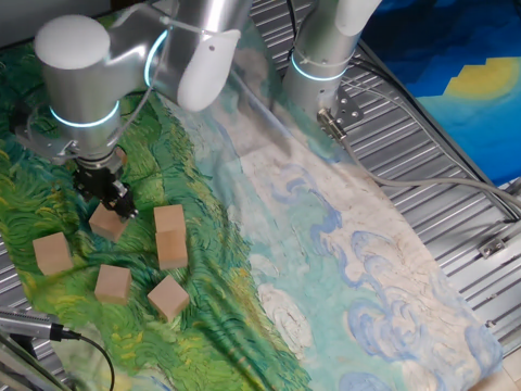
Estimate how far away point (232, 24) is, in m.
0.647
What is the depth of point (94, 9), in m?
0.622
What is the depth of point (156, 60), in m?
0.678
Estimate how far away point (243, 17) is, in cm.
65.5
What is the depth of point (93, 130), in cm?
74.1
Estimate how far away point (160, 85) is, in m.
0.695
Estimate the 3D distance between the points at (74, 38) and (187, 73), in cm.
15.0
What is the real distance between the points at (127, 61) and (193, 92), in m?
0.098
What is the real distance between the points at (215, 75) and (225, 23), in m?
0.069
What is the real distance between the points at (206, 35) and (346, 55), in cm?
50.4
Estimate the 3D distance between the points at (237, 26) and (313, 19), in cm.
39.4
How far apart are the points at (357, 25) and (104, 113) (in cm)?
54.6
